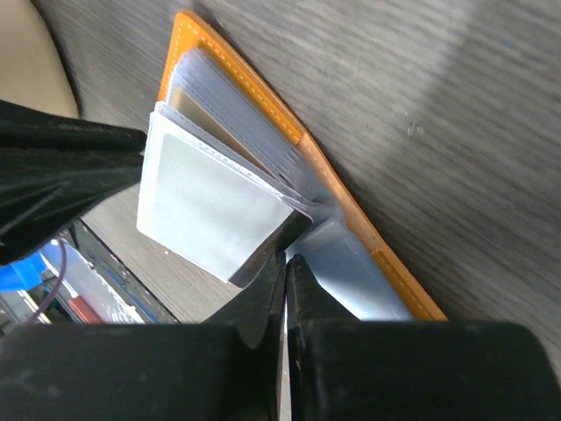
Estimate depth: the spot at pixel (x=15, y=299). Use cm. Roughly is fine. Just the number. 386
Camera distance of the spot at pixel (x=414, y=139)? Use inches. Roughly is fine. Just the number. 4
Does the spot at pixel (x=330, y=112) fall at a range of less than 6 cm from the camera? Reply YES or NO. NO.
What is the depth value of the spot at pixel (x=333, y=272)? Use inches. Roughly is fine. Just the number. 5
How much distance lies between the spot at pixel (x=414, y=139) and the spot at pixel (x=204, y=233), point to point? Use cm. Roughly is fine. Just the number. 9
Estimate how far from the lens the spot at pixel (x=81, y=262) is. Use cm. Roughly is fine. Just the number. 56
